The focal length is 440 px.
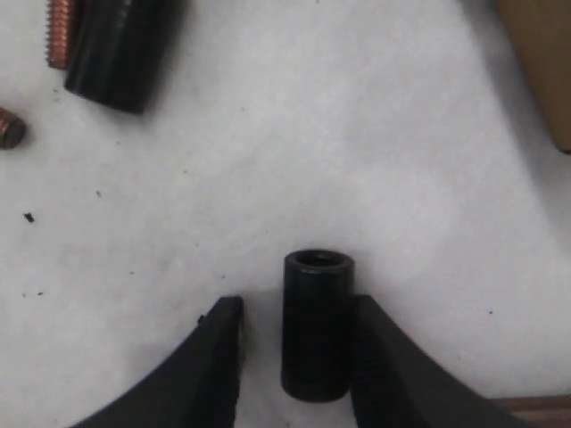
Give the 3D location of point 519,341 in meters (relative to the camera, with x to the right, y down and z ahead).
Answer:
(0.068, 0.043, 0.131)

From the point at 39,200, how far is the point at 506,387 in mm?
145

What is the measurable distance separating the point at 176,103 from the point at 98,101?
2.0cm

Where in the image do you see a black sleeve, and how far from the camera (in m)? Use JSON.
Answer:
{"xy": [317, 325], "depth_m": 0.105}

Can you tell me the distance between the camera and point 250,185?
0.12 m

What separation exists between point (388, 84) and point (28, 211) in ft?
0.33

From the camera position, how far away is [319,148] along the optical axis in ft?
0.39

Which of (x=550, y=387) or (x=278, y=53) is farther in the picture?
(x=550, y=387)

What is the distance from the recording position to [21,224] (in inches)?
4.70

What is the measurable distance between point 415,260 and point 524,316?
0.04 meters

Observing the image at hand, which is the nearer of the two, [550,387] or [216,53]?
[216,53]

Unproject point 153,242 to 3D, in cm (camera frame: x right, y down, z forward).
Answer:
(-3.8, 1.3, 12.2)

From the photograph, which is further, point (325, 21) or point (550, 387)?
point (550, 387)

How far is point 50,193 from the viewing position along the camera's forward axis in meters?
0.12

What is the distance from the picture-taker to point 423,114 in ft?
0.38

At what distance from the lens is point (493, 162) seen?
0.12 meters

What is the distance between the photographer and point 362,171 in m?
0.12

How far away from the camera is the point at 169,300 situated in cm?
12.5
